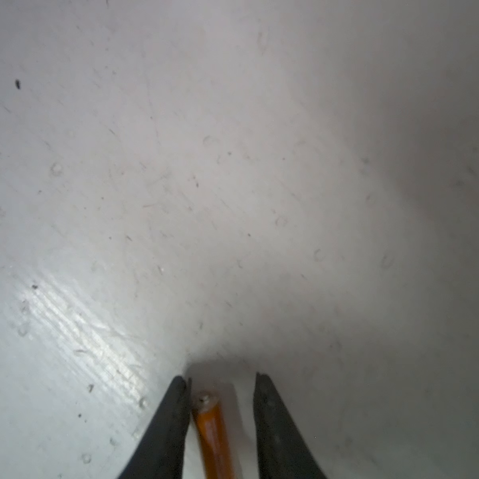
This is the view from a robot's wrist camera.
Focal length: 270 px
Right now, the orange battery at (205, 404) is 0.8 centimeters from the gripper tips.
